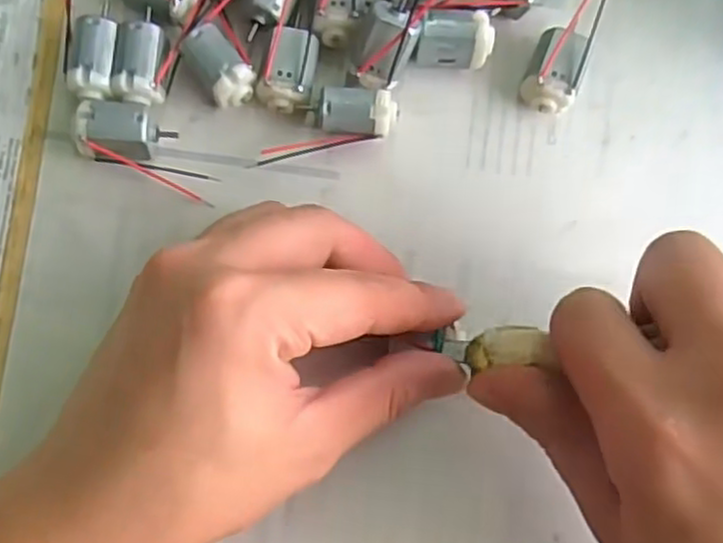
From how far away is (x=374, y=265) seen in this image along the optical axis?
23.6 centimetres

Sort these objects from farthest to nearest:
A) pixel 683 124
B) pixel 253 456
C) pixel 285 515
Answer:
pixel 683 124 → pixel 285 515 → pixel 253 456

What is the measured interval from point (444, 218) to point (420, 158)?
0.024m

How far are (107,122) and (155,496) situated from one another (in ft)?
0.428

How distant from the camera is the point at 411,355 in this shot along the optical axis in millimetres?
235

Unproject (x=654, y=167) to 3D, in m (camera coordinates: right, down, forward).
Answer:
(0.109, -0.038, 0.278)

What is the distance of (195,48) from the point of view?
254 mm

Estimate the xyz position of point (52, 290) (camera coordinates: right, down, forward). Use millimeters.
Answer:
(-111, 7, 255)

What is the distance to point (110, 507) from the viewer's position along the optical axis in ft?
0.602

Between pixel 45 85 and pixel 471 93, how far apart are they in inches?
6.16

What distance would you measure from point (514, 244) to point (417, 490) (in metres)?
0.096

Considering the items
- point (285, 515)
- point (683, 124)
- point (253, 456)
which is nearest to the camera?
point (253, 456)

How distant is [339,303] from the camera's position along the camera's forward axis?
0.664ft

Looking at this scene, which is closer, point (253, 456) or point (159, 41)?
point (253, 456)

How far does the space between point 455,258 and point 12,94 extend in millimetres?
173

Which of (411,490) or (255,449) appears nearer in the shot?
(255,449)

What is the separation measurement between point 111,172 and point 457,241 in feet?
0.423

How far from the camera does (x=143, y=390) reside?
0.613ft

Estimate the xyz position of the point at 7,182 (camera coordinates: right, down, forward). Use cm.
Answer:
(-12.8, -3.2, 25.8)

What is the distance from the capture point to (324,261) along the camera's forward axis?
22.2cm

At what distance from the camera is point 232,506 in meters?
0.195

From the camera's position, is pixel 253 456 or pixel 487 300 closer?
pixel 253 456

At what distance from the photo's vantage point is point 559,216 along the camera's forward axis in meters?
0.273
